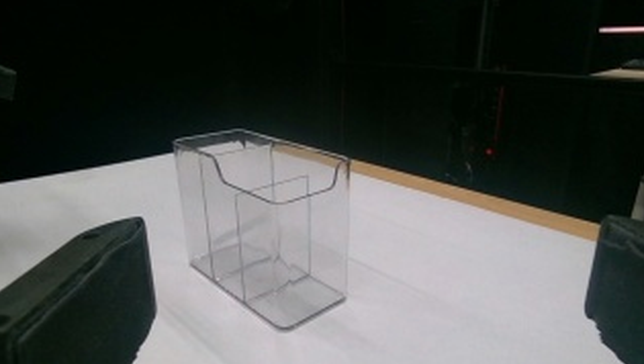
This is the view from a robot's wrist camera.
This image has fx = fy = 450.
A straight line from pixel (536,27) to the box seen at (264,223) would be 65.9 inches long.
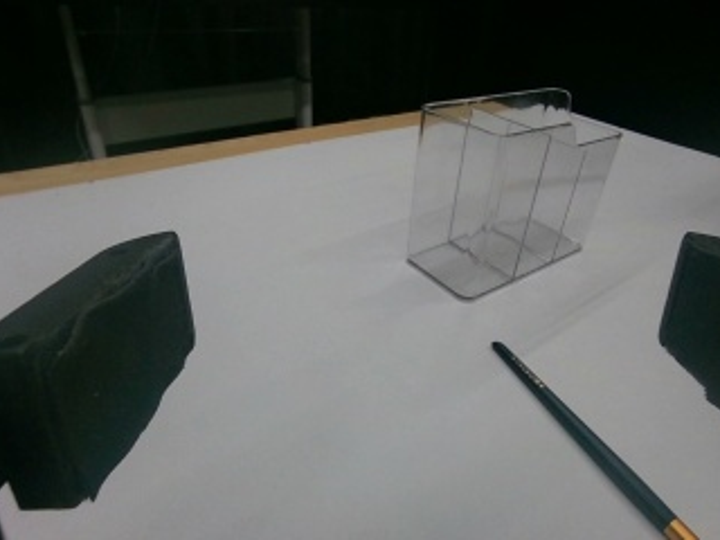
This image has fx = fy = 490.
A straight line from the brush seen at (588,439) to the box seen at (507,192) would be 5.1 inches long.
